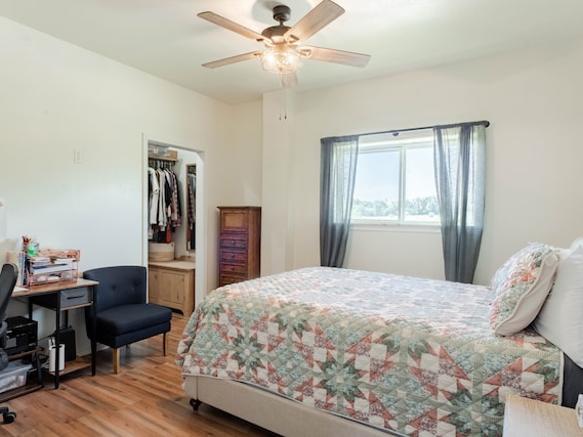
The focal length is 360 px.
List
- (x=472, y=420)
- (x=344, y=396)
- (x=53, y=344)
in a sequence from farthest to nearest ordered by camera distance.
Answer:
(x=53, y=344) > (x=344, y=396) > (x=472, y=420)

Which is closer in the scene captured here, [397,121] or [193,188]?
[397,121]

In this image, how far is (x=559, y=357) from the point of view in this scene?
1.40 metres

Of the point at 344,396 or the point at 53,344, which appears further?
the point at 53,344

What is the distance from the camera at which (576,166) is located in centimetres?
300

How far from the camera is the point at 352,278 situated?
9.62 feet

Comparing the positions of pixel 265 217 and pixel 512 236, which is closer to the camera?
pixel 512 236

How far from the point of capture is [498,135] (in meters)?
3.30

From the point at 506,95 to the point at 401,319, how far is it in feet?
8.56

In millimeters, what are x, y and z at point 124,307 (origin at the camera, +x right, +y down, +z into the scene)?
(-1533, 818, 3253)

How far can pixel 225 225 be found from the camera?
4.53 m

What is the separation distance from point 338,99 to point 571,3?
2.18 m

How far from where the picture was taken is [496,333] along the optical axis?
5.24 feet

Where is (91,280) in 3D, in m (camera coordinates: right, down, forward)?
(-1.71, 0.54, 3.04)

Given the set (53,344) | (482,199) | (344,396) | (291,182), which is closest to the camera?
(344,396)

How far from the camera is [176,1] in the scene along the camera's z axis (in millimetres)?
2453

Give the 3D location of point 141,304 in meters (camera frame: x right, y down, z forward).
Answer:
(-1.44, 0.83, 3.41)

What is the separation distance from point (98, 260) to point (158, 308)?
29.0 inches

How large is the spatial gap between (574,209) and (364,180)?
76.0 inches

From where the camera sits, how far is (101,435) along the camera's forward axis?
2.09 m

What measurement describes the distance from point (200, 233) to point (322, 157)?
183 centimetres

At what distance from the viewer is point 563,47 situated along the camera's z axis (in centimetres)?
303

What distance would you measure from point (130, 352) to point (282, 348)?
2.10m
